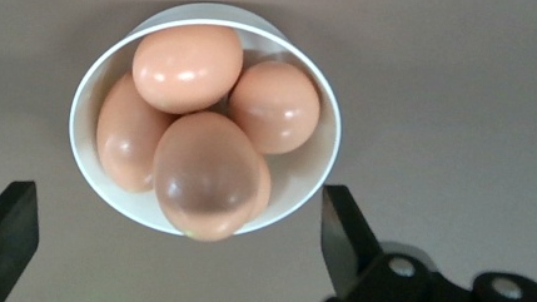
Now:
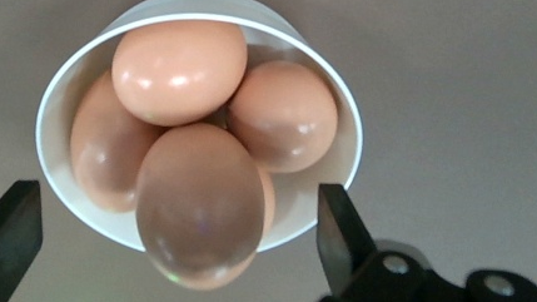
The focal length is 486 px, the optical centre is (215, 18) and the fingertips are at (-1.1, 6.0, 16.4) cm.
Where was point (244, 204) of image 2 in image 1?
[242, 175]
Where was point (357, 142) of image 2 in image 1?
[336, 127]
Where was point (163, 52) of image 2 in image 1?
[174, 51]
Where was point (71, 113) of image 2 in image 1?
[97, 108]
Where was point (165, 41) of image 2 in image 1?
[175, 43]
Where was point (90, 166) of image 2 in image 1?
[114, 153]
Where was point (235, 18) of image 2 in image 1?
[232, 22]
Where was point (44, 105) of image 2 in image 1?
[76, 101]
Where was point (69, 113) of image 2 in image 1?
[95, 108]
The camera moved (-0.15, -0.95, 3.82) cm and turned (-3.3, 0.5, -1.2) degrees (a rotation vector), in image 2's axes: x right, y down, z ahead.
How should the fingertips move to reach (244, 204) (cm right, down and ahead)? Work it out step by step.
Match in image 1: (242, 175)
Lens distortion: small
Without the rotation = (242, 175) rotated by (3.3, -0.5, 1.2) degrees = (234, 145)
Parallax in y = 145 − 204 = -59 px
Pixels from centre = 145 − 18 = 127 px
Depth = (focal length × move down − pixels from centre × move ahead) ÷ parallax = (486 × (-0.95) − 127 × 3.82) ÷ (-59) = (-461.7 − 485.14) ÷ (-59) = -946.84 ÷ (-59) = 16.0 cm
Right of the camera = (x − centre x) × depth ÷ focal length = (244 − 215) × 16.0 ÷ 486 = 1.0 cm
Down from the camera = (y − centre y) × depth ÷ focal length = (204 − 18) × 16.0 ÷ 486 = 6.1 cm
From the fingertips = (right, down, depth) − fingertips = (1.0, 6.1, 16.0) − (-1.1, 6.0, 16.4) = (2.1, 0.1, -0.4) cm
Is that point where the fingertips would close? maybe
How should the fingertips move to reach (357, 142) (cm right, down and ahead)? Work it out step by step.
Match in image 1: (336, 127)
Lens distortion: small
Without the rotation = (336, 127) rotated by (3.3, -0.5, 1.2) degrees = (328, 100)
Parallax in y = 100 − 142 = -42 px
Pixels from centre = 100 − 18 = 82 px
Depth = (focal length × move down − pixels from centre × move ahead) ÷ parallax = (486 × (-0.95) − 82 × 3.82) ÷ (-42) = (-461.7 − 313.24) ÷ (-42) = -774.94 ÷ (-42) = 18.5 cm
Right of the camera = (x − centre x) × depth ÷ focal length = (357 − 215) × 18.5 ÷ 486 = 5.4 cm
Down from the camera = (y − centre y) × depth ÷ focal length = (142 − 18) × 18.5 ÷ 486 = 4.7 cm
From the fingertips = (right, down, depth) − fingertips = (5.4, 4.7, 18.5) − (-1.1, 6.0, 16.4) = (6.5, -1.3, 2.1) cm
Is that point where the fingertips would close? no
